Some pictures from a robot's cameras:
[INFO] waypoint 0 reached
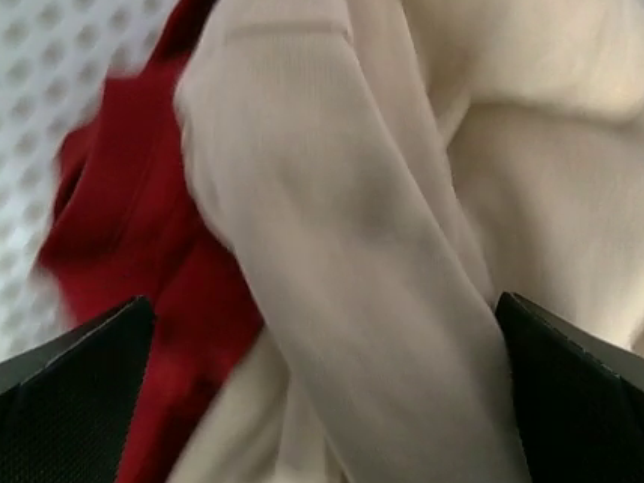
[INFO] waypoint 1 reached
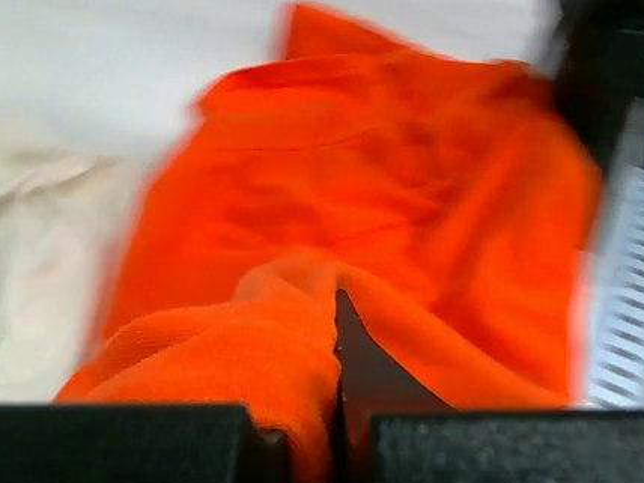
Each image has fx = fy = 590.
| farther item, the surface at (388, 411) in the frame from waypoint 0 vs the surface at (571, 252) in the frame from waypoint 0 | the surface at (571, 252) in the frame from waypoint 0 |
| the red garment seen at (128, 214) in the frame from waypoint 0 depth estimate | 153 millimeters |
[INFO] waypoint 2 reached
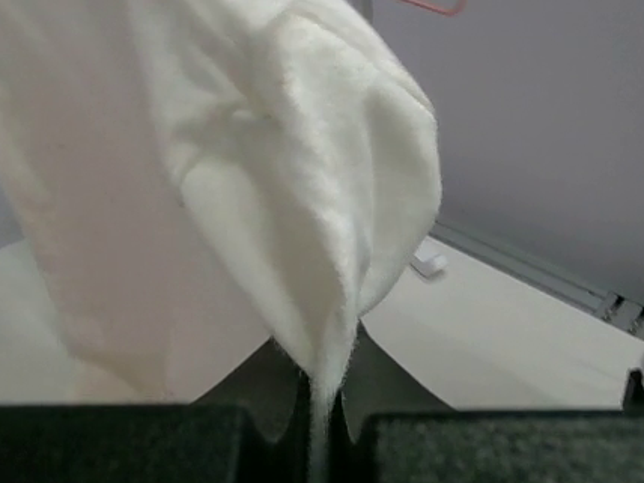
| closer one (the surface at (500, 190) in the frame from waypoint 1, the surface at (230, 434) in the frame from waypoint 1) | the surface at (230, 434) in the frame from waypoint 1 |
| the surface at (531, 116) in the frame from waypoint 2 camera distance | 722 millimeters |
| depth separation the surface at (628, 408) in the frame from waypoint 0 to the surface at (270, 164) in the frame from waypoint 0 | 35 millimeters |
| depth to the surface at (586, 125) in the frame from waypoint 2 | 681 millimeters |
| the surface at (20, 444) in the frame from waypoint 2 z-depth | 34 millimeters |
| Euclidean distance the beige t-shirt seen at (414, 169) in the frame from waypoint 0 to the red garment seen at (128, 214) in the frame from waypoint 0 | 75 millimeters |
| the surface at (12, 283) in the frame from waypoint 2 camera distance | 708 millimeters |
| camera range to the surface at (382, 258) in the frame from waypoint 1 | 343 millimeters |
